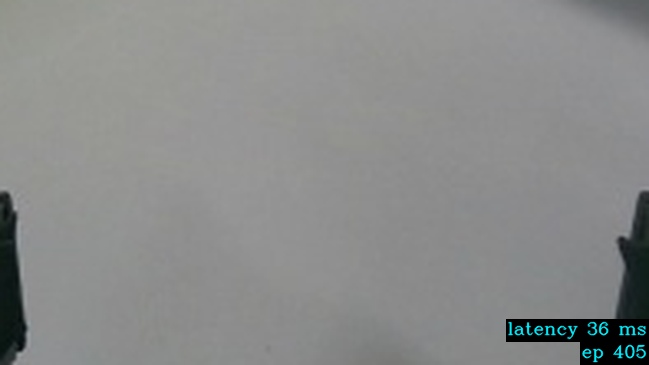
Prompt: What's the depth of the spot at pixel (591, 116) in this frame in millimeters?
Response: 179 mm

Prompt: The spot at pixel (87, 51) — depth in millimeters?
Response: 207 mm

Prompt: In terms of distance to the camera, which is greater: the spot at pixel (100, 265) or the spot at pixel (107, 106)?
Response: the spot at pixel (107, 106)

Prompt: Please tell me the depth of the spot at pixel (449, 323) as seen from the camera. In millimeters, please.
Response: 152 mm

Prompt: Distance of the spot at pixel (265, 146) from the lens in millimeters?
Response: 182 mm

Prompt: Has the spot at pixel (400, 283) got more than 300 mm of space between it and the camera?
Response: no

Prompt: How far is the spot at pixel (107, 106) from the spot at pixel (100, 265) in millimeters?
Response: 50 mm

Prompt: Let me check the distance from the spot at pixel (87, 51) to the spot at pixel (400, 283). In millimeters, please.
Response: 117 mm

